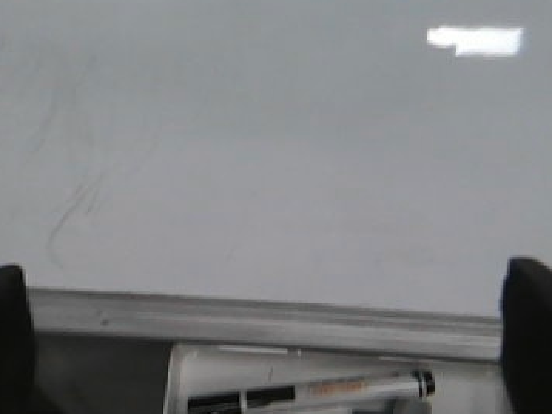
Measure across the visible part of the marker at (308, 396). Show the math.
Physical size: about 14.2 cm
Edges: (189, 411), (434, 381)
Size in pixels = sqrt((434 - 189)^2 + (411 - 381)^2) = 247 px
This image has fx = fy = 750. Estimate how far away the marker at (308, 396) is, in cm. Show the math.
Distance from the camera = focal length * physical size / size in pixels = 750 * 14.2 / 247 = 43.1 cm
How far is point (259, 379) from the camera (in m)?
0.443
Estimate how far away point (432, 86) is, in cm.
28.4
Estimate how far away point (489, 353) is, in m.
0.301
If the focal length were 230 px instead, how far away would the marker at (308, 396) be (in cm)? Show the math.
Distance from the camera = focal length * physical size / size in pixels = 230 * 14.2 / 247 = 13.2 cm
